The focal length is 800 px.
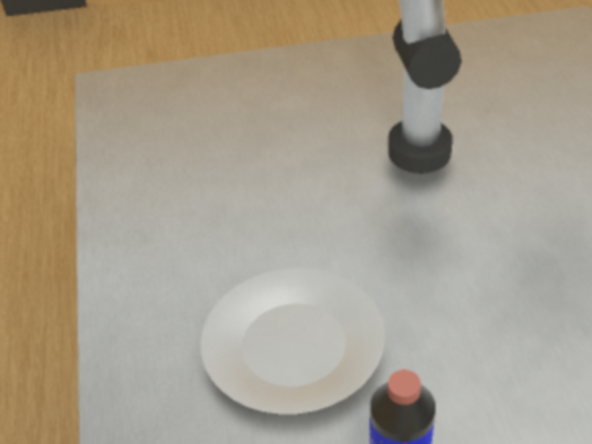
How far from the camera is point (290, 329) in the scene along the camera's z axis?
929 millimetres

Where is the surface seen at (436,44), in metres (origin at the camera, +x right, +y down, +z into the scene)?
(0.173, -0.214, 0.981)

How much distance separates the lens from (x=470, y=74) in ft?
4.205

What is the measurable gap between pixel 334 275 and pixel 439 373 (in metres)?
0.179

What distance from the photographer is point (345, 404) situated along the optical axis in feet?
2.805

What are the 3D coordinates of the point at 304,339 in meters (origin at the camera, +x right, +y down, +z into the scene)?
(0.011, 0.135, 0.917)

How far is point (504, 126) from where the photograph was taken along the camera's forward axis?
118.3cm

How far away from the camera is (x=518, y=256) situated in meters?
0.994

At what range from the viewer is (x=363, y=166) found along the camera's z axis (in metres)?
1.135

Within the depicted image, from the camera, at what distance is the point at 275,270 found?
3.205 feet

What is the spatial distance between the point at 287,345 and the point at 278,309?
5.5 centimetres

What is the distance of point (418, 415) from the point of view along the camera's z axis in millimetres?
722

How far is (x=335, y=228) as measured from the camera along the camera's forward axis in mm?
1049

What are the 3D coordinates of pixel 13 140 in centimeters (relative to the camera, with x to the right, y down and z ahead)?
(-88.5, -25.1, 265.5)
